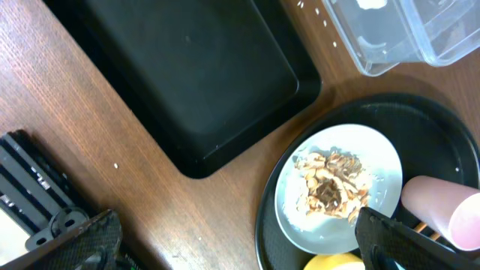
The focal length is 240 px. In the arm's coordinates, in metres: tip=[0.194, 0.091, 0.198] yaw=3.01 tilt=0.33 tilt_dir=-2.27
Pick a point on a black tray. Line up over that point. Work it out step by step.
Black tray: pixel (204, 63)
Going straight down, the gripper lands at: (208, 133)
Error right in the image: about -0.005 m
Error up in the image: about 0.083 m
Image right, in the arm's axes = (cos(yaw), sin(yaw)) = (cos(3.01), sin(3.01)) = (-0.991, 0.131)
Image up, in the arm's axes = (-sin(yaw), cos(yaw)) = (-0.131, -0.991)
Move = error right * image right + error up * image up = -0.005 * (-0.991, 0.131) + 0.083 * (-0.131, -0.991) = (-0.006, -0.083) m
New position = tip + move = (0.194, 0.091) + (-0.006, -0.083) = (0.188, 0.008) m
Length of the move = sqrt((-0.006)^2 + (-0.083)^2) = 0.083 m
Already lined up (within 0.02 m)? 0.083 >= 0.02, so no
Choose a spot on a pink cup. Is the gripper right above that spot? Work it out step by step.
Pink cup: pixel (442, 202)
Going straight down, the gripper lands at: (208, 133)
Error right in the image: about 0.287 m
Error up in the image: about -0.083 m
Image right, in the arm's axes = (cos(yaw), sin(yaw)) = (cos(3.01), sin(3.01)) = (-0.991, 0.131)
Image up, in the arm's axes = (-sin(yaw), cos(yaw)) = (-0.131, -0.991)
Move = error right * image right + error up * image up = 0.287 * (-0.991, 0.131) + (-0.083) * (-0.131, -0.991) = (-0.274, 0.120) m
New position = tip + move = (0.194, 0.091) + (-0.274, 0.120) = (-0.080, 0.211) m
Length of the move = sqrt((-0.274)^2 + 0.120^2) = 0.299 m
Lined up (within 0.02 m)? 0.299 >= 0.02, so no
